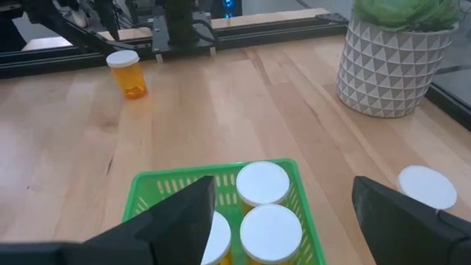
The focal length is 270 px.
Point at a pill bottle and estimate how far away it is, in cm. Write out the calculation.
Location: (123, 60)
Opposite edges: (116, 80), (141, 68)
Apparent size = √((141 - 116)² + (80 - 68)²) = 28 px
Real size ≈ 4.1 cm
Distance from the camera = focal length · real size / apparent size = 270 · 4.1 / 28 = 39.5 cm
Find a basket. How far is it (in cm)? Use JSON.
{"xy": [156, 184], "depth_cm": 25.0}
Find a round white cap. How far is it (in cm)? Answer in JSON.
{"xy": [423, 184], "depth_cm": 22.2}
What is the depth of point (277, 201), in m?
0.212
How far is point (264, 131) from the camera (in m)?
0.373
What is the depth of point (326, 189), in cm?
30.1
